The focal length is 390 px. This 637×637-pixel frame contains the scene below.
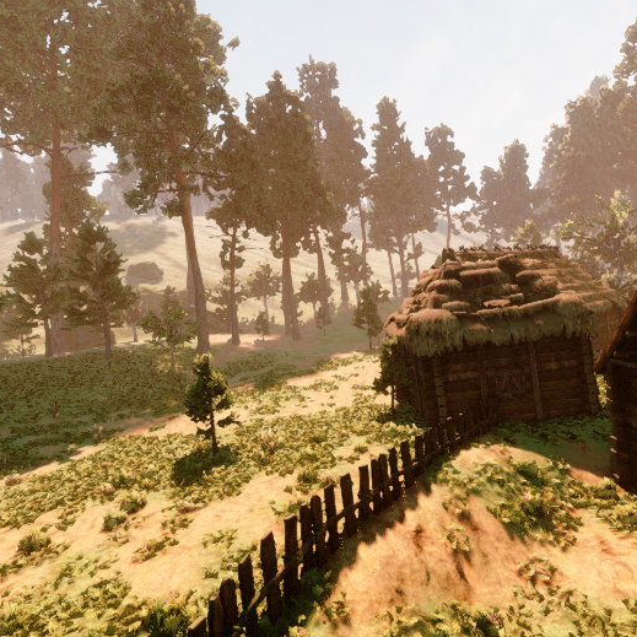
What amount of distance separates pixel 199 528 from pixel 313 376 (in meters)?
16.5

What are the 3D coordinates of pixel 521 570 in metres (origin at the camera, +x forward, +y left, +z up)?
(8.48, -4.27, -5.29)

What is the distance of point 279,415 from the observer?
18.4 meters

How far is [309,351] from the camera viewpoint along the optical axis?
135 feet

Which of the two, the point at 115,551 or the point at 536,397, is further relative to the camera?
the point at 536,397

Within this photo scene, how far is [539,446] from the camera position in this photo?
12683 mm

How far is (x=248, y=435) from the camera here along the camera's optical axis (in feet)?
51.7

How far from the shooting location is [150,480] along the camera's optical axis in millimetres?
12453

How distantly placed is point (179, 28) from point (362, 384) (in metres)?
35.7

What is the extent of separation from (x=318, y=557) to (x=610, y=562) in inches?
248

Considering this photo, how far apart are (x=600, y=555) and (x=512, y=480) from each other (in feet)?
7.67

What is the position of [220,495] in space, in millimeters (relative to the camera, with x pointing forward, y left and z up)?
(10799, 2660, -4764)

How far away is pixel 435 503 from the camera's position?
380 inches

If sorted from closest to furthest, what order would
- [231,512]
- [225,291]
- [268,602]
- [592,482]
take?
1. [268,602]
2. [231,512]
3. [592,482]
4. [225,291]

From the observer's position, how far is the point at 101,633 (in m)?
6.20

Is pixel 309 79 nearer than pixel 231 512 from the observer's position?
No

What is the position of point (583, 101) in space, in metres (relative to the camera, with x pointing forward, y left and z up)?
(73.21, -50.28, 41.31)

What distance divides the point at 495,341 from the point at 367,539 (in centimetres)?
893

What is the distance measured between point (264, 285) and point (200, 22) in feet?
113

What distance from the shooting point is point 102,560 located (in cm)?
854

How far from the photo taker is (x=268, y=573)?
20.3ft

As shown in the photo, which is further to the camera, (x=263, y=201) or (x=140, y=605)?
(x=263, y=201)

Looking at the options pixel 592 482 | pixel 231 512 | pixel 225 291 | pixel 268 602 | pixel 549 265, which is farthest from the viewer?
pixel 225 291
